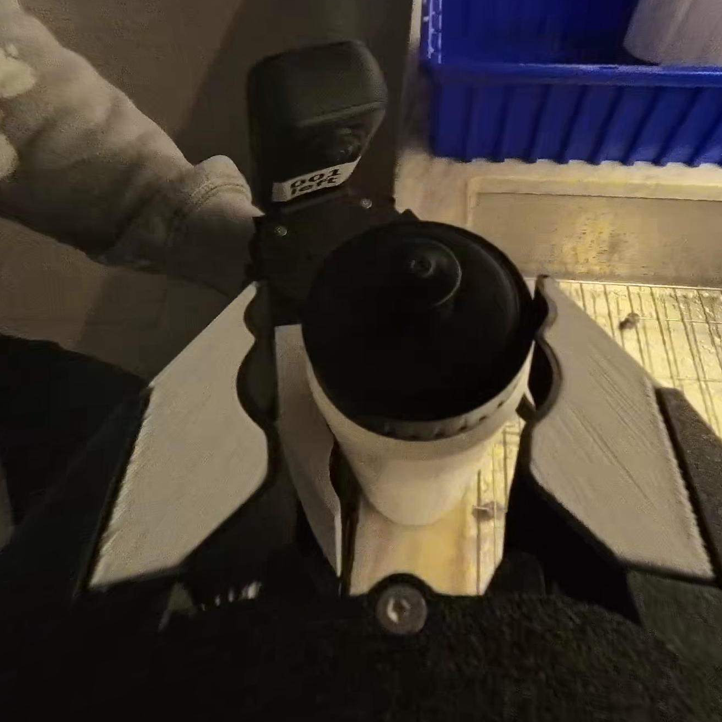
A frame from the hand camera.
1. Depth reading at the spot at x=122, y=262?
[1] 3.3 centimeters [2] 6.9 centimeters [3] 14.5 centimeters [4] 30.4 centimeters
4
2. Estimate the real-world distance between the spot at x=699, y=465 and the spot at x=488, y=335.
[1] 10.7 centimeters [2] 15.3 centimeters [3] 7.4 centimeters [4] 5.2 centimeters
4
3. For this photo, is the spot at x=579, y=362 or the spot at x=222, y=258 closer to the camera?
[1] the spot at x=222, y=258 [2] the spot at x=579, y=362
2
